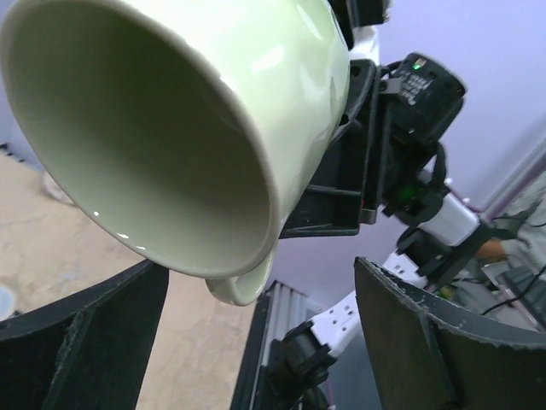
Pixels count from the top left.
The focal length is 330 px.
Please estimate the fingertips' distance from the mug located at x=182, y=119. Use centimetres. Number only.
6.9
